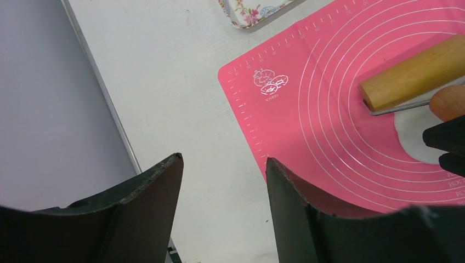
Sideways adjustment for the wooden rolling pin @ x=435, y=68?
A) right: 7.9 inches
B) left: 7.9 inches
A
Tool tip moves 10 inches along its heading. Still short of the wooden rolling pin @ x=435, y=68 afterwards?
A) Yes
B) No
B
